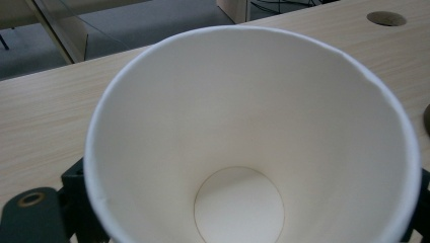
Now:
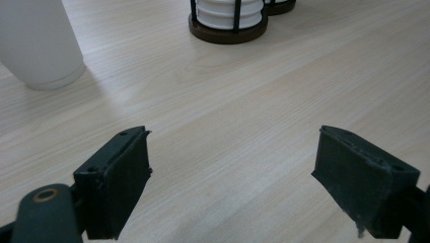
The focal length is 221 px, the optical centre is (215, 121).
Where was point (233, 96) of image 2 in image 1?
out of view
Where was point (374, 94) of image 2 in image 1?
out of view
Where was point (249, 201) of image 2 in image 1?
out of view
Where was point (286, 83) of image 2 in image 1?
out of view
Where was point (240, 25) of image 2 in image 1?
out of view
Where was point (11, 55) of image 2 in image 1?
out of view
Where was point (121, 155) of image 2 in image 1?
on the gripper
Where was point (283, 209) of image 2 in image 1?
out of view
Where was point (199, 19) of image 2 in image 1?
out of view
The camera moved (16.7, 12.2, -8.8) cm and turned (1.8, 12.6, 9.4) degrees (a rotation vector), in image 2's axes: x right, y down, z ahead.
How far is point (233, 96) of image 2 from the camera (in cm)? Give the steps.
In image 1: out of view, so can't triangulate
Estimated depth ≈ 20.6 cm
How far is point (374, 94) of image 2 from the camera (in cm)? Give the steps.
In image 1: out of view, so can't triangulate
Estimated depth ≈ 20.6 cm
